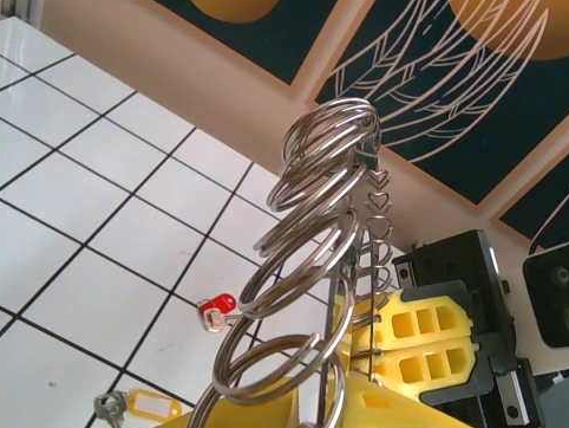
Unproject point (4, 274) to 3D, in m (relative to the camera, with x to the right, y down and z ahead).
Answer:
(-0.250, 0.054, 0.424)

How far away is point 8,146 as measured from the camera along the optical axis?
52.7cm

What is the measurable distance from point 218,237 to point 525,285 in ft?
1.353

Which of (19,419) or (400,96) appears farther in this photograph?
(400,96)

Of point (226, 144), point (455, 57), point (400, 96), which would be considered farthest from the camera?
point (226, 144)

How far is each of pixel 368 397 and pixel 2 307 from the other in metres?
0.414

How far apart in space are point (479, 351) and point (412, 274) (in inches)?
2.66

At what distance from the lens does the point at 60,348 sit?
1.319 ft

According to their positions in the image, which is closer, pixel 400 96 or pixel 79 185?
pixel 79 185

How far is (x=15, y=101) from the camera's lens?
1.899ft

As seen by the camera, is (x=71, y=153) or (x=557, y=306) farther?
(x=71, y=153)

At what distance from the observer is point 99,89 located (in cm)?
66.9

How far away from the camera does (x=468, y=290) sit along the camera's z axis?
231mm

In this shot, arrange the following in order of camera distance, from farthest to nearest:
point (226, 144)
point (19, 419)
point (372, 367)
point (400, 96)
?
point (226, 144)
point (400, 96)
point (19, 419)
point (372, 367)

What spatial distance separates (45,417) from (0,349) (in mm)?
68

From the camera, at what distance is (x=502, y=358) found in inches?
8.24

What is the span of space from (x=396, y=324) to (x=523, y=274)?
0.064m

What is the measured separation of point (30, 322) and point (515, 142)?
64.4 centimetres

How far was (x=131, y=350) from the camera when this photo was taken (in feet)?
1.410

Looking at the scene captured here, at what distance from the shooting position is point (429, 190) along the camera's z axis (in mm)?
742

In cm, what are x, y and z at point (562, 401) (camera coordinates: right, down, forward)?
(39.6, 26.6, 63.2)

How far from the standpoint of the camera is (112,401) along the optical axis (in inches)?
15.36

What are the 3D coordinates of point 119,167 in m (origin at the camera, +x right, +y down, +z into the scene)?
(-0.201, -0.057, 0.584)
